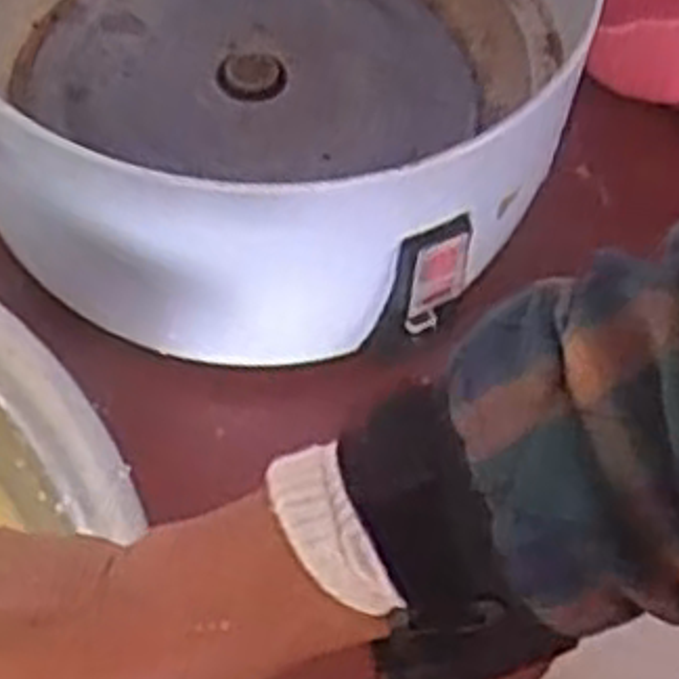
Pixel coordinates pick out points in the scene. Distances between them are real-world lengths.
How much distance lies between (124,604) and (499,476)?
0.428 feet

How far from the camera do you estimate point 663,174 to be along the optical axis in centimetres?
98.4

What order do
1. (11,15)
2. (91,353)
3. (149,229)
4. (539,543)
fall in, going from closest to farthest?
(539,543)
(149,229)
(91,353)
(11,15)

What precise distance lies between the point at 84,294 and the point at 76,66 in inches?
6.79

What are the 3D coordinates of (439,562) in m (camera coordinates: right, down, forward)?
(0.028, 0.065, 0.396)

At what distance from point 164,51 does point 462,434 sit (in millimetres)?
569

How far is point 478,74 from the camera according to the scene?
922mm

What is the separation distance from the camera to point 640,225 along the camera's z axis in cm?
100.1

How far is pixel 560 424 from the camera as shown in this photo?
0.369 metres

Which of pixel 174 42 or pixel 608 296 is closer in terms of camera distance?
pixel 608 296

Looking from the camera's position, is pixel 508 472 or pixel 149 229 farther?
pixel 149 229

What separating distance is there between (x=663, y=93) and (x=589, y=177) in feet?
0.260

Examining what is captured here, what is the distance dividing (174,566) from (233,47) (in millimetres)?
539

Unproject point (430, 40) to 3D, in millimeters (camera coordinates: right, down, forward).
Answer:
(65, -212, 923)

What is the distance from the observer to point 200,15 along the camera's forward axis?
0.912 meters

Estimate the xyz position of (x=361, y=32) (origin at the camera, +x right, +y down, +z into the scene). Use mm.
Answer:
(16, -215, 905)

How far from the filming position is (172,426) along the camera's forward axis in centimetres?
81.9

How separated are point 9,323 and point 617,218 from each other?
1.705ft

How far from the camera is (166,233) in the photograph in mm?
692

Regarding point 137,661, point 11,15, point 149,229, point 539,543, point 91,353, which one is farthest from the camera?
point 11,15

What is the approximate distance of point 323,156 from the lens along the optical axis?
849 mm

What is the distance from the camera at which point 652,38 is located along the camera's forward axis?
906 mm

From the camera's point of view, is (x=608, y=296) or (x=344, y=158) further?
(x=344, y=158)
